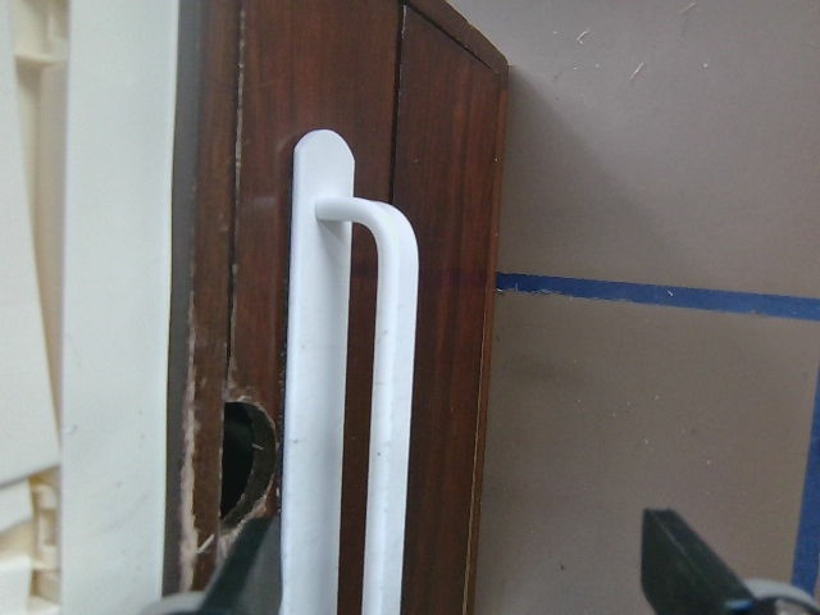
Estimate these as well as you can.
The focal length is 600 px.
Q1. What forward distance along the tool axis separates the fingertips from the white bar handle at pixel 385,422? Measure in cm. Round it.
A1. Approx. 2cm

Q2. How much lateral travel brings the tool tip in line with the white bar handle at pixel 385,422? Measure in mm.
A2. 20mm to the left

